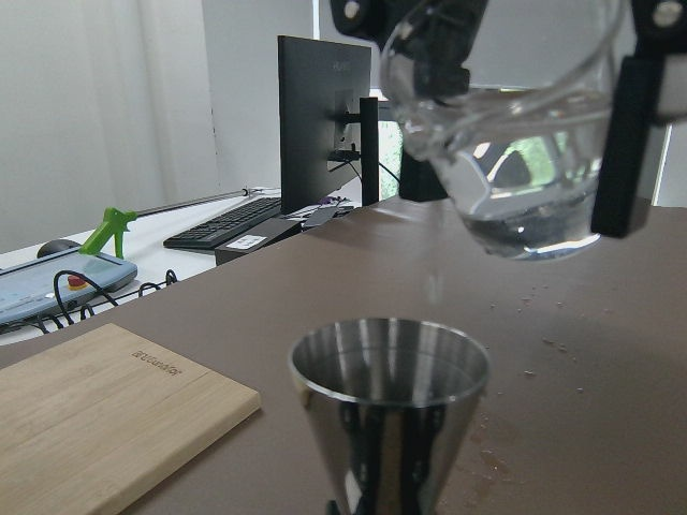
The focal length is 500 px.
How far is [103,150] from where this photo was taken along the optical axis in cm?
259.9

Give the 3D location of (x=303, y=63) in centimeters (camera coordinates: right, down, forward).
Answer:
(-7.5, -36.1, 91.6)

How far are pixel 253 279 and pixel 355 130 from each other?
1.993 feet

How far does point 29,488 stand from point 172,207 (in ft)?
3.61

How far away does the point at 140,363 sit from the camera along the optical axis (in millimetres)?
496

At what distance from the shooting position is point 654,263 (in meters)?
0.78

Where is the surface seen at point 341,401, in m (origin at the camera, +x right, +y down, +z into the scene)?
(-0.001, 0.040, 0.141)

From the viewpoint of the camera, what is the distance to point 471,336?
574 mm

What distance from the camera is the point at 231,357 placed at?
0.54m

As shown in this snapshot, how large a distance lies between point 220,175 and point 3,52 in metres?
1.05

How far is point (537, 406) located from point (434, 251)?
16.59 inches

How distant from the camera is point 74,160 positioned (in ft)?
8.16

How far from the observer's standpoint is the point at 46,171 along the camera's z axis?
238.9cm

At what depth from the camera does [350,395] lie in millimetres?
185

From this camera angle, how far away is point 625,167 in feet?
0.40

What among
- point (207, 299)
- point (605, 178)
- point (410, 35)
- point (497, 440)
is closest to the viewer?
point (605, 178)

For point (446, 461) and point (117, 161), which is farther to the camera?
point (117, 161)

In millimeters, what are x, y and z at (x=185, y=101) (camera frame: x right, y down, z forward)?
(-743, -744, 2333)

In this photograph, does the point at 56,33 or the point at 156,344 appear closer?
the point at 156,344

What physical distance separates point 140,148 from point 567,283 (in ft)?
7.61

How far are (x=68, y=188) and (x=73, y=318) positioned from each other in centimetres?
198.7

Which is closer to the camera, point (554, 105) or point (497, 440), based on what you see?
point (554, 105)

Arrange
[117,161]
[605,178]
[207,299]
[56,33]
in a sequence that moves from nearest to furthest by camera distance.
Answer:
[605,178] < [207,299] < [56,33] < [117,161]
